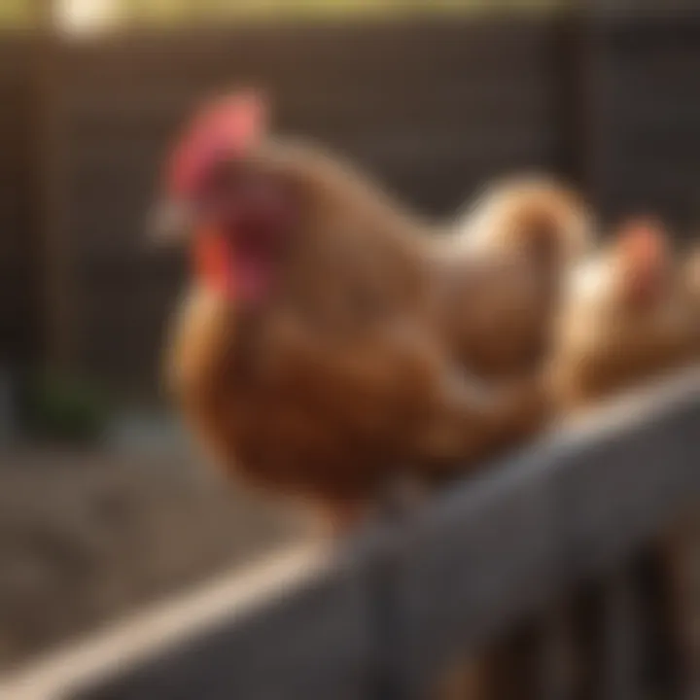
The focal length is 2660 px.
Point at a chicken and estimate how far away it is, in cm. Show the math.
Location: (321, 323)
Edges: (190, 127), (423, 472)
Span in the image = √((423 - 190)² + (472 - 127)²) = 416 px
Real span ≈ 21.0 cm
Depth = focal length × real span / span in the image = 2660 × 21.0 / 416 = 134.3 cm
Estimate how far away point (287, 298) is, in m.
1.329
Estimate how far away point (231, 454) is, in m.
1.330
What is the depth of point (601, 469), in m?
1.399
